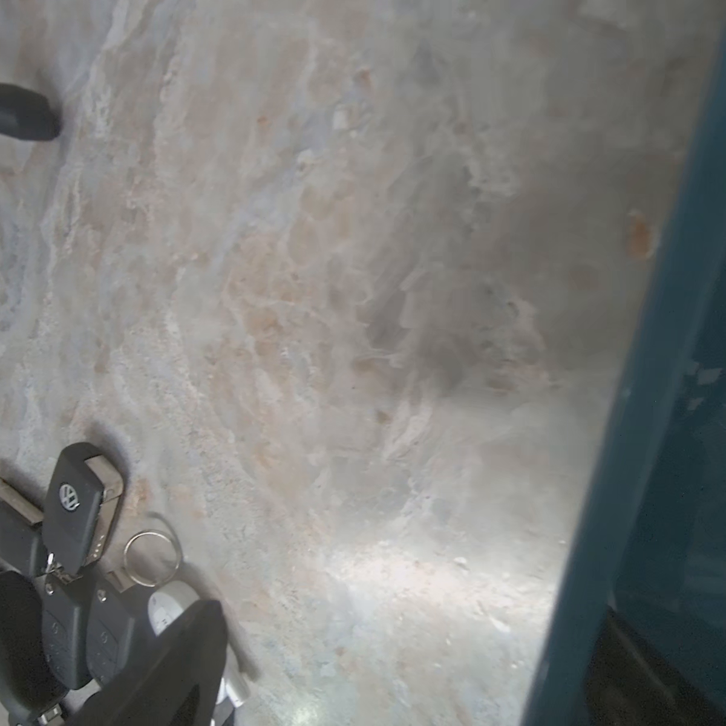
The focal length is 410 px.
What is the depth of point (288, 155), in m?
0.14
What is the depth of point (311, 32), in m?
0.13
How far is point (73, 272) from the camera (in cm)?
19.9
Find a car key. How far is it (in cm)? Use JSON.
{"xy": [84, 492], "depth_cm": 19.1}
